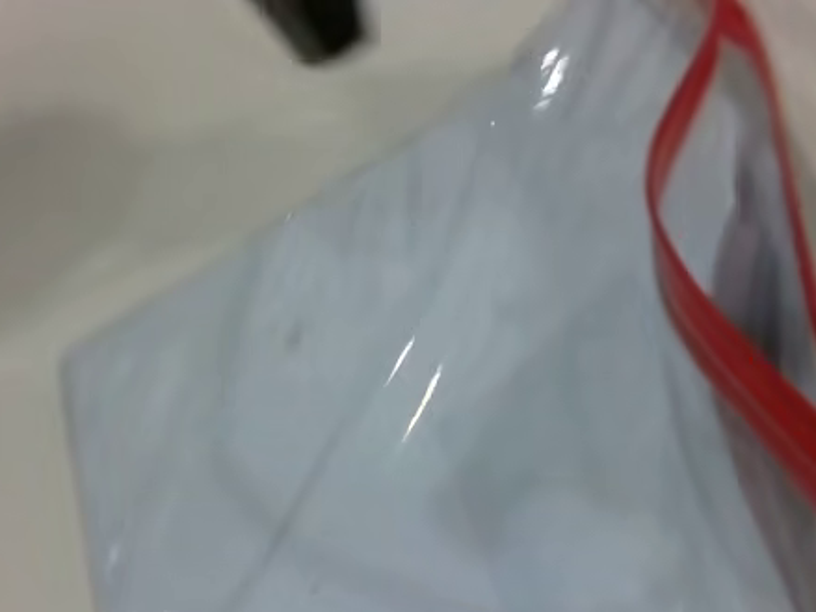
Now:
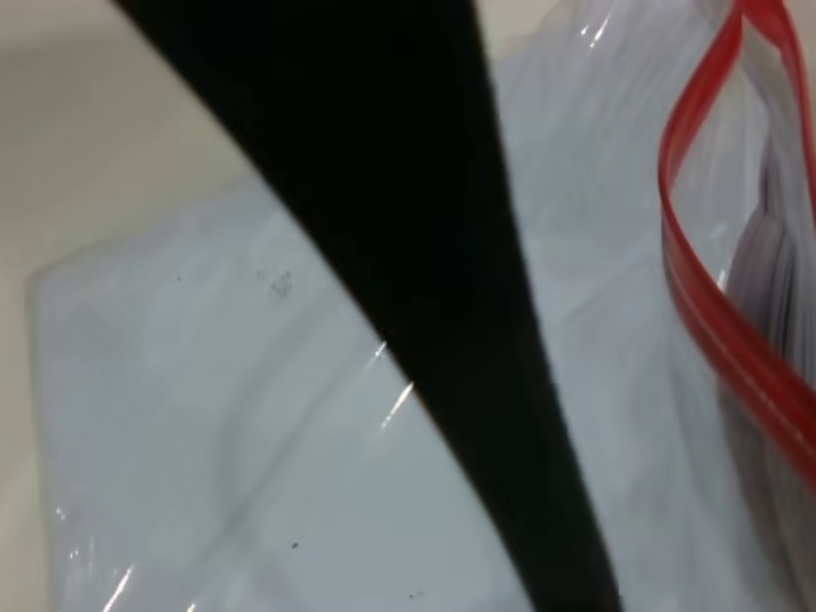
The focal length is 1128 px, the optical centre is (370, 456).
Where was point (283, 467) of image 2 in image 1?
[302, 507]
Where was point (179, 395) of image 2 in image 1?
[203, 450]
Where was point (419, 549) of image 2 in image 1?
[434, 571]
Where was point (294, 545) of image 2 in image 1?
[317, 581]
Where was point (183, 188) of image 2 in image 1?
[195, 256]
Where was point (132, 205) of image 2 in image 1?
[151, 278]
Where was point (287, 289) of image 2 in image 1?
[296, 338]
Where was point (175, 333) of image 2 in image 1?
[196, 393]
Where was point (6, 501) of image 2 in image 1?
[51, 569]
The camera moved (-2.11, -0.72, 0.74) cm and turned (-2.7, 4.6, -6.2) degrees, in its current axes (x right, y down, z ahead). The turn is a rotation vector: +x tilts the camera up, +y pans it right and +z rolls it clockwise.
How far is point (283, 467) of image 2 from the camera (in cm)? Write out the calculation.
Same point in image 1: (302, 507)
Lens distortion: small
With the camera's turn undone = (302, 507) rotated by (2.7, -4.6, 6.2) degrees = (208, 441)
Disparity in x = 208 - 283 = -75 px
Pixels from centre = 208 - 370 = -162 px
Depth = (focal length · move right - pixels from centre · move ahead) / disparity = (1128 · (-2.11) - (-162) · 0.74) / (-75) = (-2380.08 - (-119.88)) / (-75) = -2260.2 / (-75) = 30.1 cm
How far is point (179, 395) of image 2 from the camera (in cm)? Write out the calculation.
Same point in image 1: (203, 450)
Lens distortion: small
With the camera's turn undone = (203, 450) rotated by (2.7, -4.6, 6.2) degrees = (113, 373)
Disparity in x = 113 - 179 = -66 px
Pixels from centre = 113 - 370 = -257 px
Depth = (focal length · move right - pixels from centre · move ahead) / disparity = (1128 · (-2.11) - (-257) · 0.74) / (-66) = (-2380.08 - (-190.18)) / (-66) = -2189.9 / (-66) = 33.2 cm
